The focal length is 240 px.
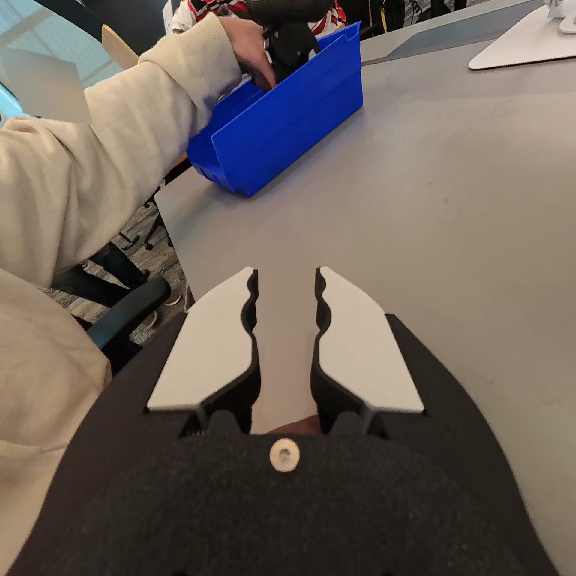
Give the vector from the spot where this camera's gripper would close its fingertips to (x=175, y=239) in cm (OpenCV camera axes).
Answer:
(-19.7, -7.5, 28.2)

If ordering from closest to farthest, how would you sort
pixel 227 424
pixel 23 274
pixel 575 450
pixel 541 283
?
pixel 227 424, pixel 575 450, pixel 541 283, pixel 23 274

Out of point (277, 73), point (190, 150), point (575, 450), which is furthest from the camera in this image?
point (190, 150)

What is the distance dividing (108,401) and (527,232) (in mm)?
249

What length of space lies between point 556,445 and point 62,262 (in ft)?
1.708

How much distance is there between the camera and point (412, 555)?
1.49 inches

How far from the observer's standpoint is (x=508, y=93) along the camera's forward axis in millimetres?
273

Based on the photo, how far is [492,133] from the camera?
9.63 inches

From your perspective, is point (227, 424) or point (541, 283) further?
point (541, 283)

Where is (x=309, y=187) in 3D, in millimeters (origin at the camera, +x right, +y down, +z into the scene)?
(30, -141, 338)

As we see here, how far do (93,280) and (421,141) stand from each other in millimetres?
1718

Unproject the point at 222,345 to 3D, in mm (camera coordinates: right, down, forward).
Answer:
(-21, 19, 79)

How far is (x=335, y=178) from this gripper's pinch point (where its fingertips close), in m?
0.232

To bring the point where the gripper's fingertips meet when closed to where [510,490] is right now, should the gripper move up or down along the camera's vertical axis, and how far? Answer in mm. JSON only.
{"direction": "down", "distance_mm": 50}

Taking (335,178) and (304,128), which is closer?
(335,178)

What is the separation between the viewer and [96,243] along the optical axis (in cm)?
37.1

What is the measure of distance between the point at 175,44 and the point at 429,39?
486 millimetres

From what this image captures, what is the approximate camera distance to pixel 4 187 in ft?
0.882

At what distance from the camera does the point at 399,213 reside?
23.3 centimetres

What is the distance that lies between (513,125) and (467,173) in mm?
76

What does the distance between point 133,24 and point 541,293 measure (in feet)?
14.066

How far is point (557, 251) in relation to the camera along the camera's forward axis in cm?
15.4

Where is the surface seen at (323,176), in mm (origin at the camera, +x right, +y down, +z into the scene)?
(50, -156, 338)

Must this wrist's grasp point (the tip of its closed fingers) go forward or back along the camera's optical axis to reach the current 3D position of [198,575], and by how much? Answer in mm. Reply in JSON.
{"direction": "back", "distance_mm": 107}

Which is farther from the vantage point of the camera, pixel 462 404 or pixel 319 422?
pixel 319 422

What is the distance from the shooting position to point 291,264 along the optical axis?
25.6 centimetres

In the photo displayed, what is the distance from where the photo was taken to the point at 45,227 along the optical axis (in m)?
0.306
